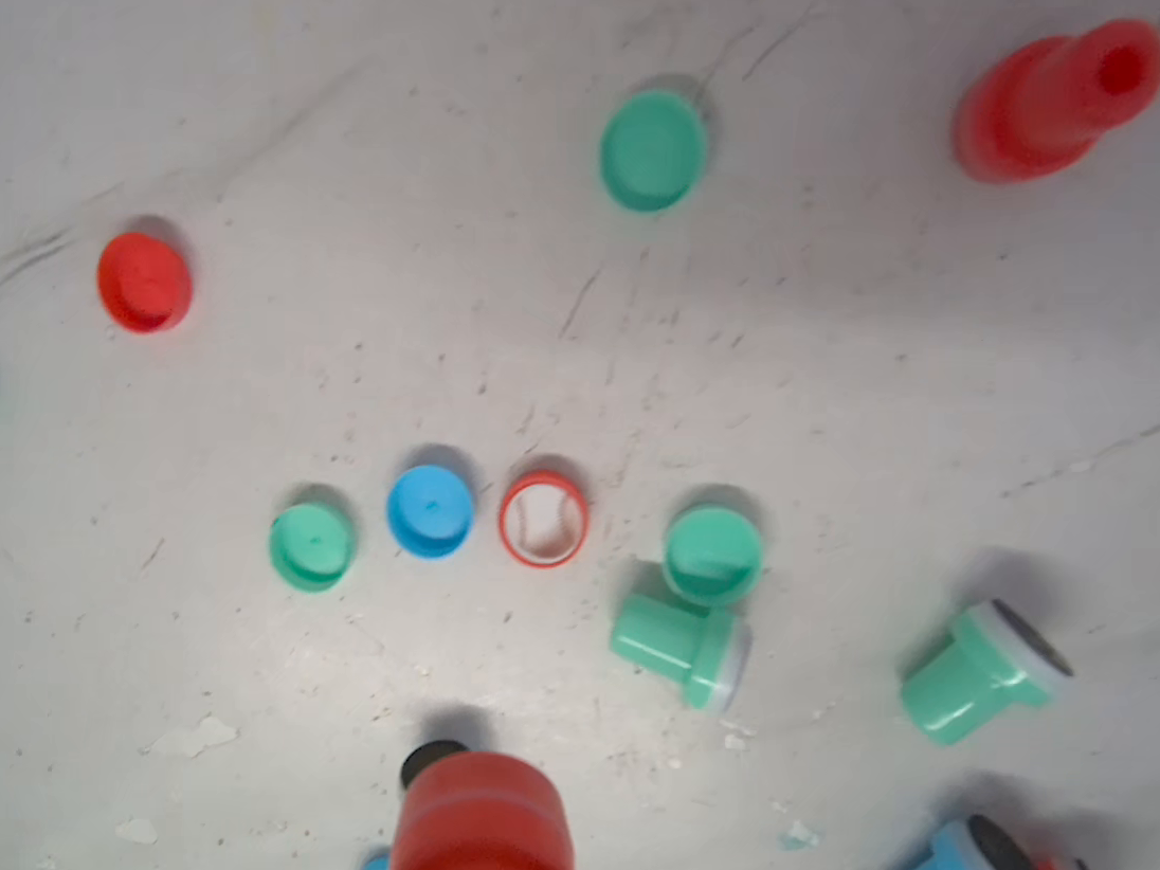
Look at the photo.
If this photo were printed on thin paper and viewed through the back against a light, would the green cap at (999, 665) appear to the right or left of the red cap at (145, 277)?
Left.
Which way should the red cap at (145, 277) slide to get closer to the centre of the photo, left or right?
Right.
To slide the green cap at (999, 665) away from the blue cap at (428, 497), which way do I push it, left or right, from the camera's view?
Right.
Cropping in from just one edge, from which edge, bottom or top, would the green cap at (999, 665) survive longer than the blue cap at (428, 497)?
Top.
